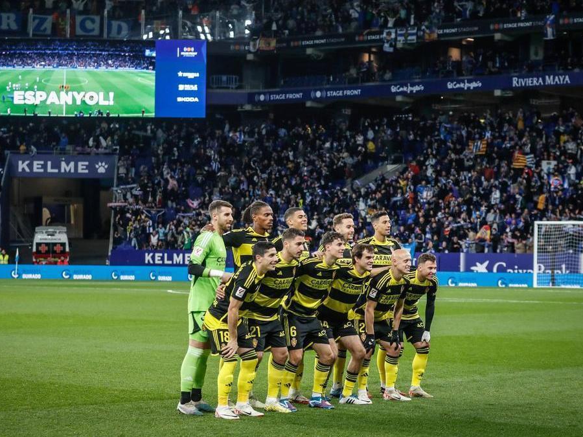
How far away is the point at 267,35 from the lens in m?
48.1

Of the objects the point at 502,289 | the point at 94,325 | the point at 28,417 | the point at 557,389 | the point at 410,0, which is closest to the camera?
the point at 28,417

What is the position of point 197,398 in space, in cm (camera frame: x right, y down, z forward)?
(-99, 191, 978)

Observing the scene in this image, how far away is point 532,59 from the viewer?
144ft

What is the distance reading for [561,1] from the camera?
42.5m

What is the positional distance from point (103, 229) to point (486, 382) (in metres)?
45.0

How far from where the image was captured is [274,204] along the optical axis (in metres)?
44.4

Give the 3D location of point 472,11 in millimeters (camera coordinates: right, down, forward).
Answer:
(8521, -9760, 43802)

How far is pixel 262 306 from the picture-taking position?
9456 millimetres

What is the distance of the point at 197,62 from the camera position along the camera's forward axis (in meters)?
45.0

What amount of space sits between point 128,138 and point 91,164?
8.47 ft

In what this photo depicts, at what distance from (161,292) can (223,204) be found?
72.3 feet

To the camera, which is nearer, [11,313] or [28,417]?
[28,417]

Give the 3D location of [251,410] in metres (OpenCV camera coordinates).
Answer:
(-0.41, 1.96, 9.42)

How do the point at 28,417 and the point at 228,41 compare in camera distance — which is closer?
the point at 28,417

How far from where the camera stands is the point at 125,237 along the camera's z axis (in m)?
44.3

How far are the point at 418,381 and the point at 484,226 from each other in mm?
27201

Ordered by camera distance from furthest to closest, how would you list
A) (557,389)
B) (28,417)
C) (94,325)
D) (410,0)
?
(410,0) > (94,325) > (557,389) > (28,417)

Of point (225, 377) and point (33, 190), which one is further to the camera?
point (33, 190)

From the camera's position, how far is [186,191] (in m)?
46.6

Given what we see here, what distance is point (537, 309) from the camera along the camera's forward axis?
2474 centimetres

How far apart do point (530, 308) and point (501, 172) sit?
636 inches

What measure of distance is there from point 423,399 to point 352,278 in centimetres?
178
